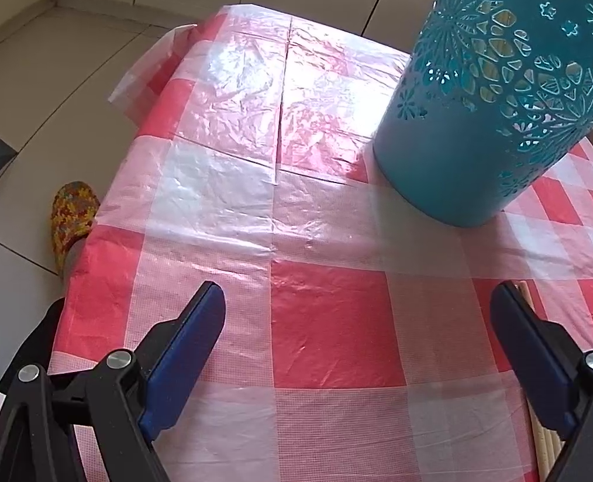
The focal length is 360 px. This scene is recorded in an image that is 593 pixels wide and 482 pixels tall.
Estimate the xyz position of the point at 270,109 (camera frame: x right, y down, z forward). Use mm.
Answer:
(-18, -82, 217)

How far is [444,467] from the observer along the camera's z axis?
12.2 cm

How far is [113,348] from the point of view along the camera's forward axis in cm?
11.7

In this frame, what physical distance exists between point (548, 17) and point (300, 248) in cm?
15.0

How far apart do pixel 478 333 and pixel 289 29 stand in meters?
0.289

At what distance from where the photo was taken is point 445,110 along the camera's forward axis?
15.8 centimetres

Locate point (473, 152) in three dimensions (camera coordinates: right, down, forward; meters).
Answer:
(0.088, -0.043, 0.160)

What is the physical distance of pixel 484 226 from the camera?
216 millimetres

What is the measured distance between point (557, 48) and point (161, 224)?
0.606 ft

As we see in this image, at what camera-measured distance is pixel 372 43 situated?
324mm

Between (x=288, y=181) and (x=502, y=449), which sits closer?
(x=502, y=449)

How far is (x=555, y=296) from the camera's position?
0.195 meters

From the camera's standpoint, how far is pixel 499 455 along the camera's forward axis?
12.8 cm

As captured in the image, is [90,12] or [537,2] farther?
[90,12]

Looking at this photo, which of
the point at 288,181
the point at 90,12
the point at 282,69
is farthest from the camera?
the point at 90,12

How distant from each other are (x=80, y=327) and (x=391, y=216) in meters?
0.164

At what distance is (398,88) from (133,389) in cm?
20.1

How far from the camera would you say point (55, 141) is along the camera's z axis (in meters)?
0.663

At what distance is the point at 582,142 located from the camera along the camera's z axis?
0.359 m

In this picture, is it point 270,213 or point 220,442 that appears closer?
point 220,442

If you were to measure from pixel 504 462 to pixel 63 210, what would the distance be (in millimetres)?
677

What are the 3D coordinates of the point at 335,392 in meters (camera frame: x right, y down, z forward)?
(0.013, 0.060, 0.133)

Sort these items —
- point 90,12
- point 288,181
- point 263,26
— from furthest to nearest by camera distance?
point 90,12, point 263,26, point 288,181
